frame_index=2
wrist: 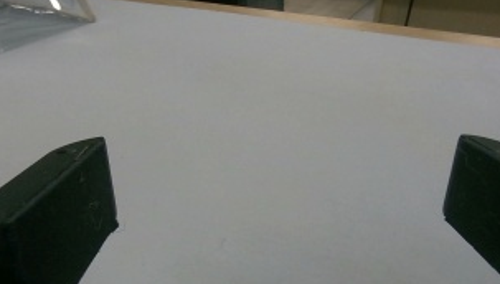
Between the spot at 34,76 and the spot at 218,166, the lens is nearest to the spot at 218,166.
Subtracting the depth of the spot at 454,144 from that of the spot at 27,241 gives -16 cm.
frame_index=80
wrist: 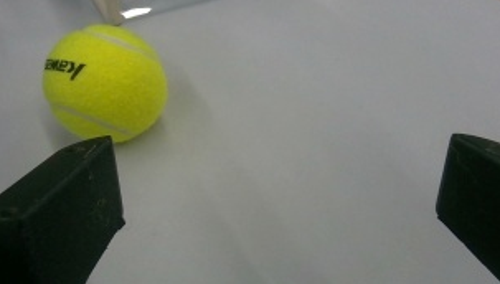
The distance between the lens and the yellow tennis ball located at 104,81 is 19 cm.
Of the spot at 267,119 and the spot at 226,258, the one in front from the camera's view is the spot at 226,258.
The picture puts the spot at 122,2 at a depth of 32 cm.
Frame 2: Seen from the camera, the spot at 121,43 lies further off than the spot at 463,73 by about 12 cm.
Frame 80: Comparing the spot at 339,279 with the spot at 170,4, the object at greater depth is the spot at 170,4.
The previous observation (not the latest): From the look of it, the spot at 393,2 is 145 cm from the camera.
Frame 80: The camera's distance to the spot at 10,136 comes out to 23 cm.
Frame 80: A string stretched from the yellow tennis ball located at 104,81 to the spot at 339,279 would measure 16 cm.
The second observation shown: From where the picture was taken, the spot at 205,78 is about 27 cm away.
